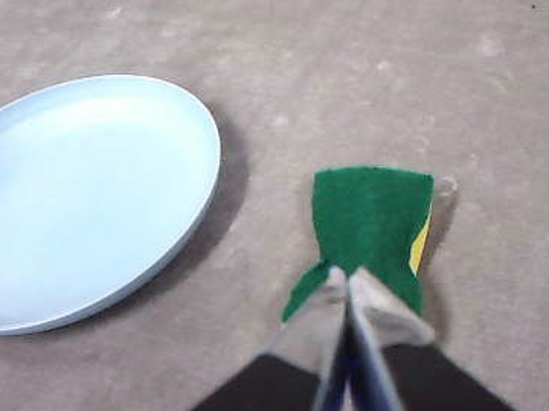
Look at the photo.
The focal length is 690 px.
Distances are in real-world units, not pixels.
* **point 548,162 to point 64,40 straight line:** 40.9 centimetres
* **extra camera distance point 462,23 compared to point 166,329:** 10.6 centimetres
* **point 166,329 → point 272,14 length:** 28.4 centimetres
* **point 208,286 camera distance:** 39.7 centimetres
